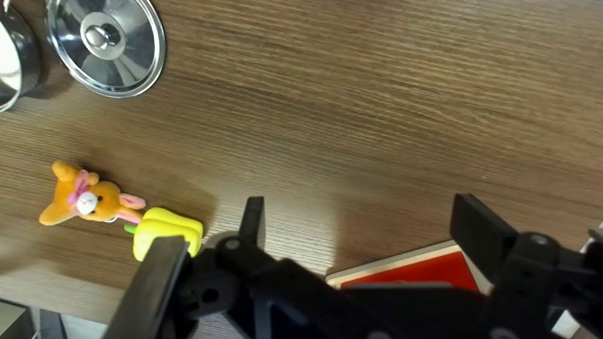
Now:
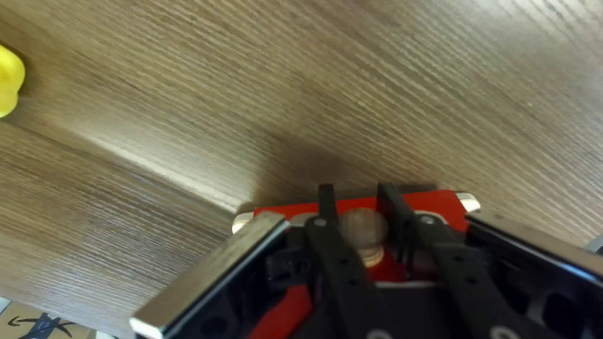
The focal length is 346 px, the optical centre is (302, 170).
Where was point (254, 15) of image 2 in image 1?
[306, 174]
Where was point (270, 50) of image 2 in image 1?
[319, 187]
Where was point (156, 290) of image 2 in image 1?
hidden
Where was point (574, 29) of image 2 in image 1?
[490, 134]
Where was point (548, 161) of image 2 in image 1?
[516, 204]
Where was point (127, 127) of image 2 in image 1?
hidden
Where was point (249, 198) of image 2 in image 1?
[332, 265]
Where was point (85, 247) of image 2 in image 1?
hidden
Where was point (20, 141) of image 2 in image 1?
hidden
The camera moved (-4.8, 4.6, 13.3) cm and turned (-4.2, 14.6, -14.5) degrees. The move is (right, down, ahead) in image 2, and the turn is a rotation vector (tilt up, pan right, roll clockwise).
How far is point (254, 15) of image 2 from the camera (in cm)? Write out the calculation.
In image 1: (306, 174)
Lens distortion: small
Without the rotation = (306, 174) rotated by (4.2, -14.6, 14.5) degrees = (219, 138)
Shift in y = 138 - 15 = 123 px
Pixels from centre = 138 - 170 = -32 px
Depth = (focal length · move down - pixels from centre · move ahead) / shift = (346 · 4.6 - (-32) · 13.3) / 123 = (1591.6 - (-425.6)) / 123 = 2017.2 / 123 = 16.4 cm
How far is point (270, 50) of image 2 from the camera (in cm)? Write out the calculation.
In image 1: (319, 187)
Lens distortion: small
Without the rotation = (319, 187) rotated by (4.2, -14.6, 14.5) degrees = (229, 154)
Shift in y = 154 - 50 = 104 px
Pixels from centre = 154 - 170 = -16 px
Depth = (focal length · move down - pixels from centre · move ahead) / shift = (346 · 4.6 - (-16) · 13.3) / 104 = (1591.6 - (-212.8)) / 104 = 1804.4 / 104 = 17.4 cm
